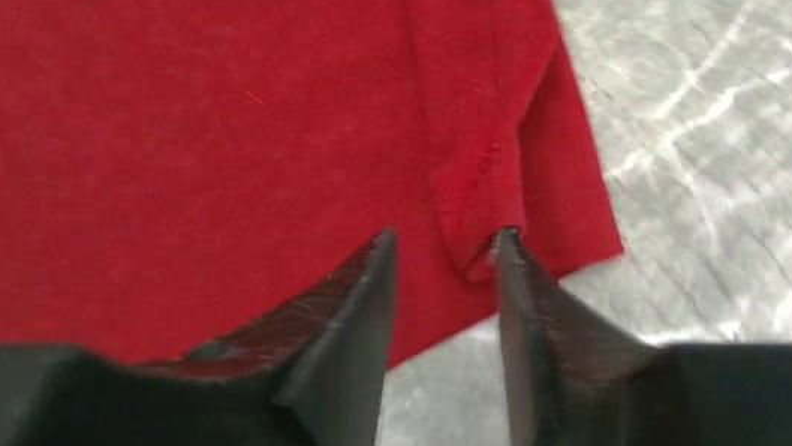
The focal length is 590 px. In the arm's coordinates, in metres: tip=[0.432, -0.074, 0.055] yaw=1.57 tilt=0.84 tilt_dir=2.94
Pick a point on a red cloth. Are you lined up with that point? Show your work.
Red cloth: at (268, 39)
Where the gripper would land, going straight down: (421, 221)
Gap right in the picture ~ -0.047 m
Gap up in the picture ~ 0.057 m
Picture right, in the arm's axes = (cos(yaw), sin(yaw)) = (cos(1.57), sin(1.57)) = (0.001, 1.000)
Picture up, in the arm's axes = (-sin(yaw), cos(yaw)) = (-1.000, 0.001)
Move = gap right * picture right + gap up * picture up = -0.047 * (0.001, 1.000) + 0.057 * (-1.000, 0.001) = (-0.057, -0.047) m
Goal = tip + move = (0.432, -0.074) + (-0.057, -0.047) = (0.375, -0.121) m
Length of the move = sqrt((-0.057)**2 + (-0.047)**2) = 0.074 m
Lined up (within 0.02 m)? 0.074 >= 0.02, so no
